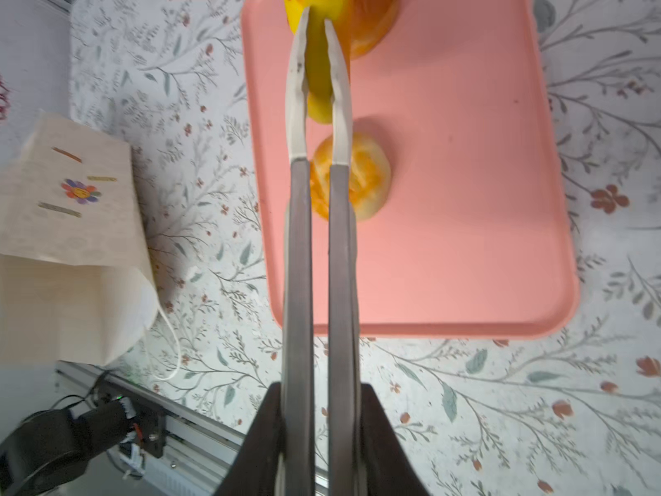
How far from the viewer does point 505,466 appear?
0.734 ft

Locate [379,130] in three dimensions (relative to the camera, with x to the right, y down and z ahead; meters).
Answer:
(0.046, -0.104, 0.260)

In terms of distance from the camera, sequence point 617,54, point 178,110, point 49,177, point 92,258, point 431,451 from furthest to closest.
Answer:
point 178,110 → point 49,177 → point 92,258 → point 431,451 → point 617,54

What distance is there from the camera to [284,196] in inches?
12.32

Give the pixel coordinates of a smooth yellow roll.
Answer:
[319,86]

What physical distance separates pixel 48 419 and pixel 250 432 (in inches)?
19.69

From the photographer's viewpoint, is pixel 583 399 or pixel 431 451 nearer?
pixel 583 399

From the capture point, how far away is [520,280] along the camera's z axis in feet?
0.704

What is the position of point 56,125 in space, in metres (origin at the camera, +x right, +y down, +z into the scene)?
(-0.402, -0.168, 0.390)

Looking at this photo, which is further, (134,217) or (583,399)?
(134,217)

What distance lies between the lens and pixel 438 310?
24.2 cm

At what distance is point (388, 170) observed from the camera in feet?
0.779

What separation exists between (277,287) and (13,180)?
33.6cm

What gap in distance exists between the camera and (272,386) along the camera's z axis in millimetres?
76

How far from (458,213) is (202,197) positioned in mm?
324

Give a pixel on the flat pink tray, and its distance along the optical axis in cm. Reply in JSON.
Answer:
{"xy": [464, 215], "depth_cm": 23.0}

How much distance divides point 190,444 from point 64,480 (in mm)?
157

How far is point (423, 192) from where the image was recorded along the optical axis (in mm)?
244

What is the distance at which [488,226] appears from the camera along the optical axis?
0.223 metres
